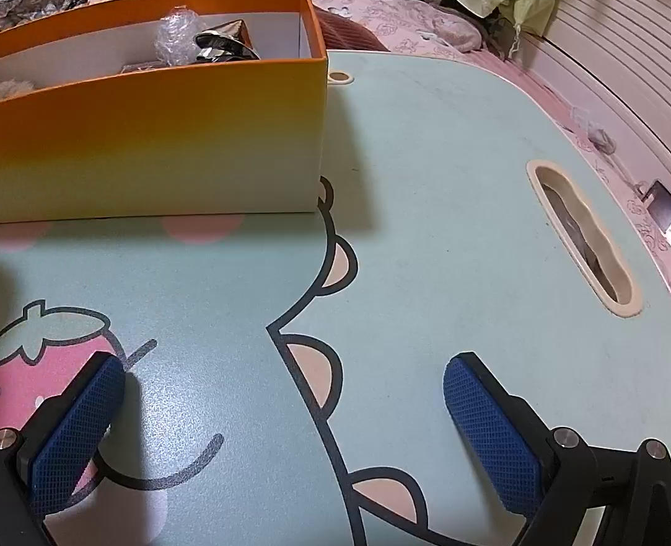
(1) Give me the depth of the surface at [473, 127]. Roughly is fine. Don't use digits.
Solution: Two hundred twelve millimetres
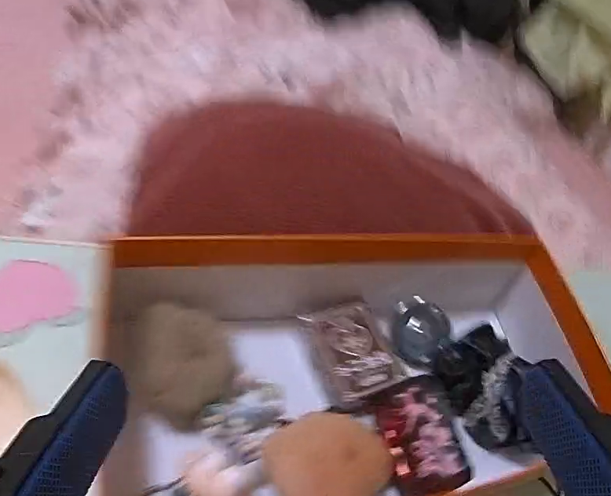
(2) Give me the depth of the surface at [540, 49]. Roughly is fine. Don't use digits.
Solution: Nine hundred thirty-one millimetres
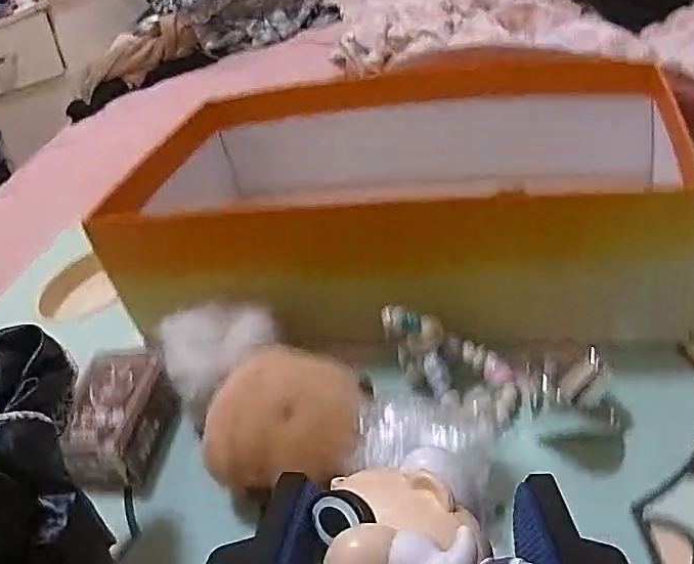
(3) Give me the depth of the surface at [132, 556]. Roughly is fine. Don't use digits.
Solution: One hundred ninety-one millimetres
